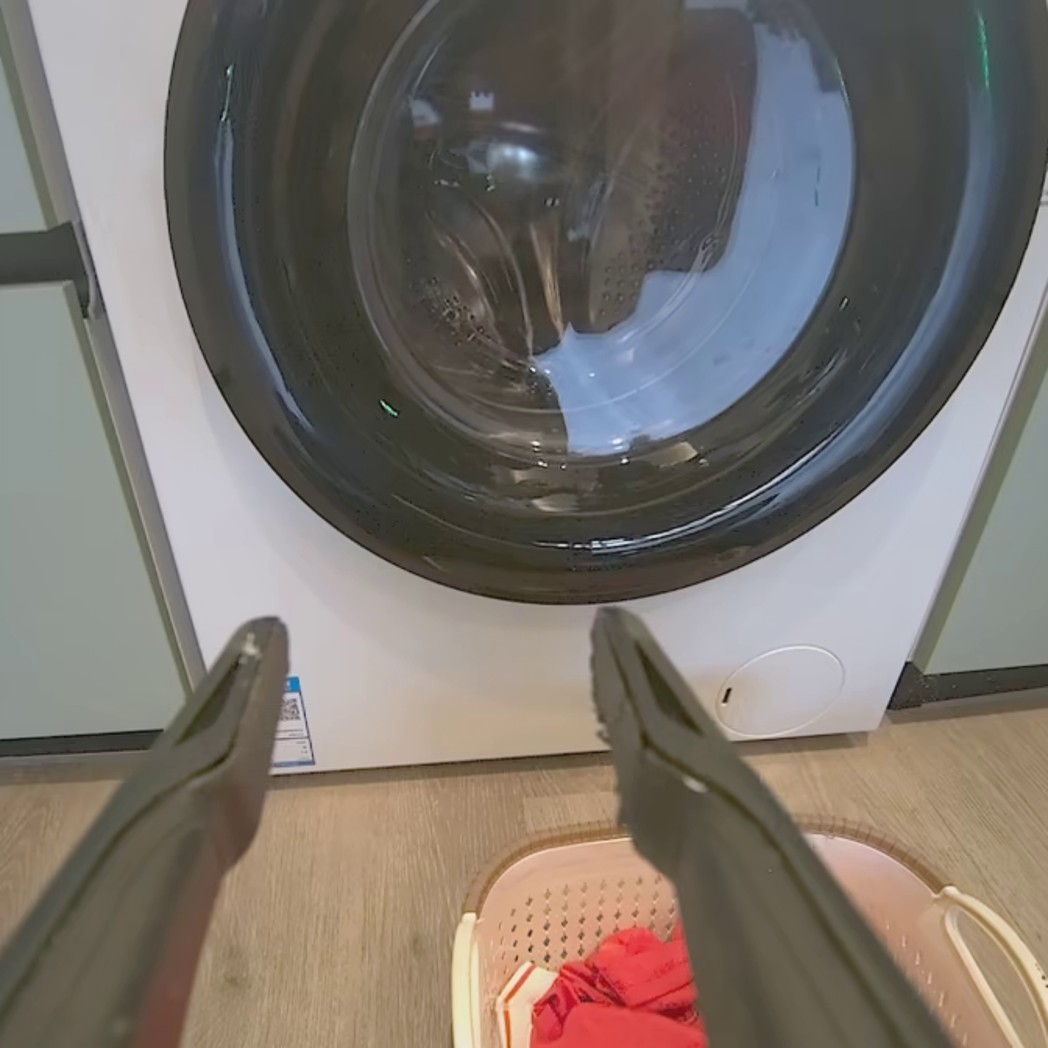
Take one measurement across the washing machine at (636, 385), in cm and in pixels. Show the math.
Real size: about 60.8 cm
Endpoints: (123, 385), (1014, 385)
Apparent size = 1014 - 123 = 891 px
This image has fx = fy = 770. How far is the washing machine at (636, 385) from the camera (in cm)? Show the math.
Distance = focal length * real size / apparent size = 770 * 60.8 / 891 = 52.5 cm
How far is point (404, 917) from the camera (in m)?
0.606
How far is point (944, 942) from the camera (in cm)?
43.6
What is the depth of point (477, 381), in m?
0.521
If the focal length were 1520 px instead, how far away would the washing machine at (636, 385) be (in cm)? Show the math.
Distance = focal length * real size / apparent size = 1520 * 60.8 / 891 = 103.7 cm
